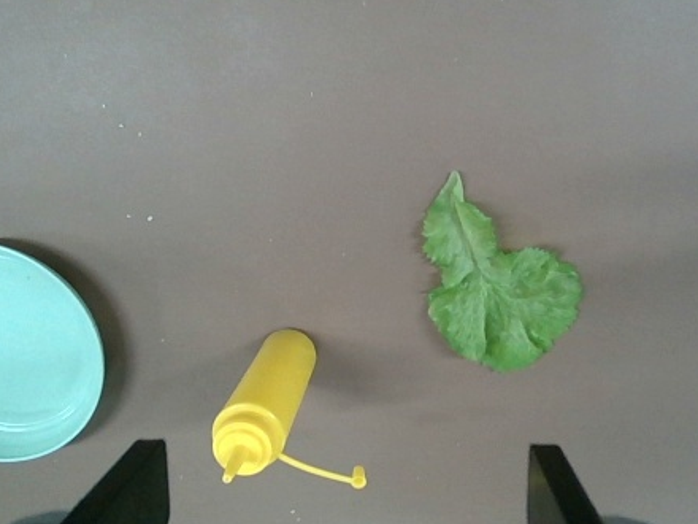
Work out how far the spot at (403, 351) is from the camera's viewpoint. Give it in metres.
0.528 metres
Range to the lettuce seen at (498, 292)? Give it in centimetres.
49.3 centimetres
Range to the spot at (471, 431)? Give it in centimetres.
54.2 centimetres
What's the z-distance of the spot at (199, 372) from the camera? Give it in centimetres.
55.1 centimetres
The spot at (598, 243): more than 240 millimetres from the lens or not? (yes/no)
yes
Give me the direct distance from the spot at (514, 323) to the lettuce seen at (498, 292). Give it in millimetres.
30 millimetres
